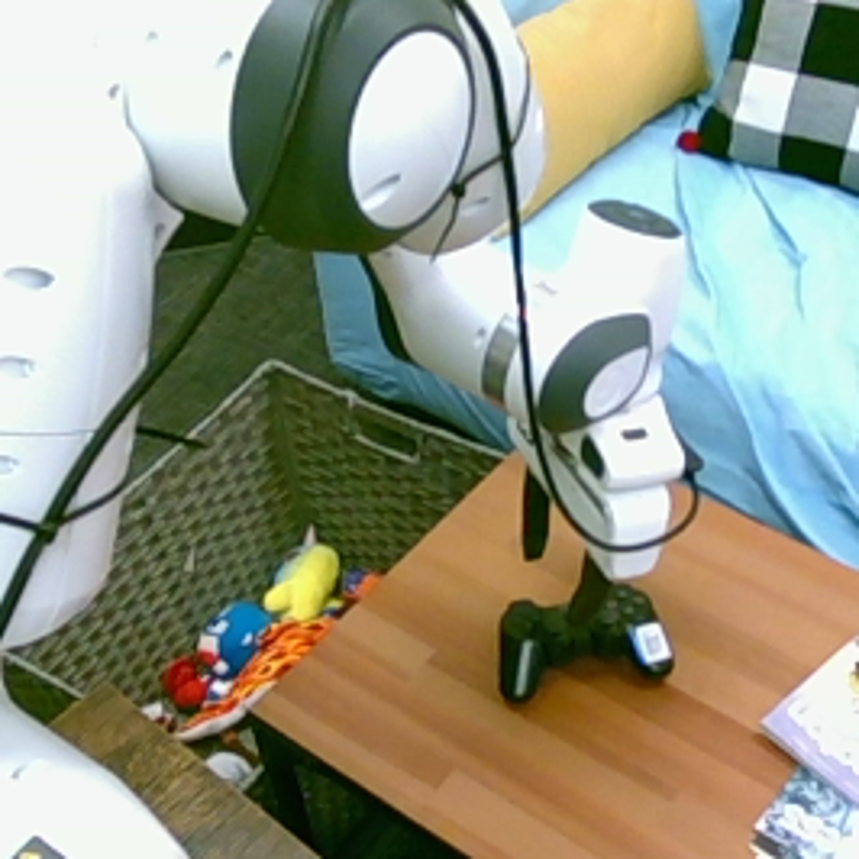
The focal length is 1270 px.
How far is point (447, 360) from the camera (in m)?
0.838
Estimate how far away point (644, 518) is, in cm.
91.3
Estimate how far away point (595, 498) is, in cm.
94.9
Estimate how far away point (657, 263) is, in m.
0.839
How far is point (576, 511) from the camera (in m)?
0.977
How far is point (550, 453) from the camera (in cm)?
100.4
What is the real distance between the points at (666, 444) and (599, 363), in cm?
13.3
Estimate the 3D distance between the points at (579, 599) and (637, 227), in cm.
31.4
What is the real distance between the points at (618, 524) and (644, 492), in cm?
3.0
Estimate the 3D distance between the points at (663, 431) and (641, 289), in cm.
12.3
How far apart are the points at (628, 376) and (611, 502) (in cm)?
10.8
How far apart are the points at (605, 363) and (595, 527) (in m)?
0.182
